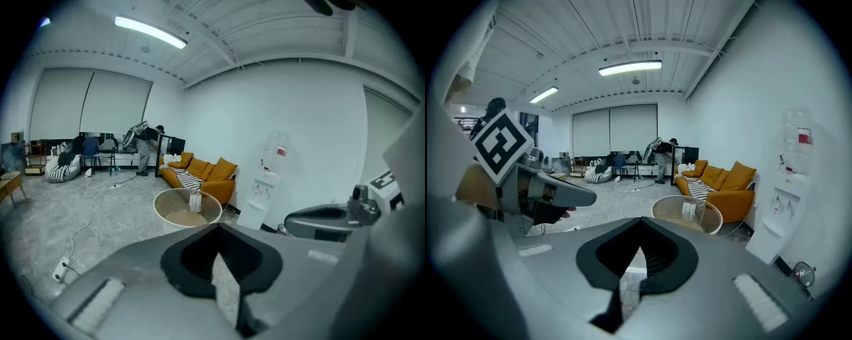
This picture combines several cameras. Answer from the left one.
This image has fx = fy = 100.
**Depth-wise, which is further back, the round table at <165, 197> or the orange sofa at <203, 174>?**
the orange sofa

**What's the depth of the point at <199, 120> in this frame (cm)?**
210 centimetres

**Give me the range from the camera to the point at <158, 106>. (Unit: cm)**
220 centimetres

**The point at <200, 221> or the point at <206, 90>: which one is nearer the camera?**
the point at <200, 221>

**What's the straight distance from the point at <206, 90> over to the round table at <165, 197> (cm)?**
238 centimetres

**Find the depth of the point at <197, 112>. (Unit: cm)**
215 centimetres

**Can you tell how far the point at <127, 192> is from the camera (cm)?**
129 centimetres

